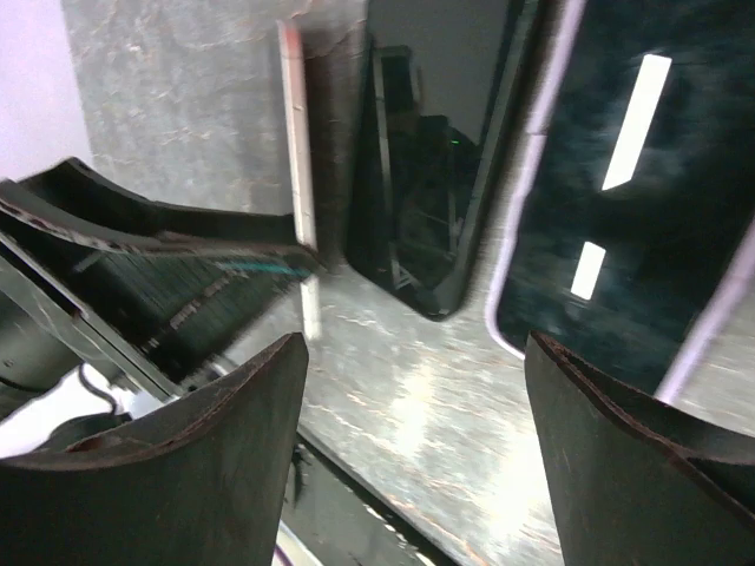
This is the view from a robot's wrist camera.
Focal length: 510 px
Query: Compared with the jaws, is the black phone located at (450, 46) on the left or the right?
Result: The answer is right.
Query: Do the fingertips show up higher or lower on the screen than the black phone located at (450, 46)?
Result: The fingertips are lower in the shot.
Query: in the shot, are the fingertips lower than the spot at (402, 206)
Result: Yes.
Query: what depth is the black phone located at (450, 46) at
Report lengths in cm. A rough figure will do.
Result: Looks like 18 cm.
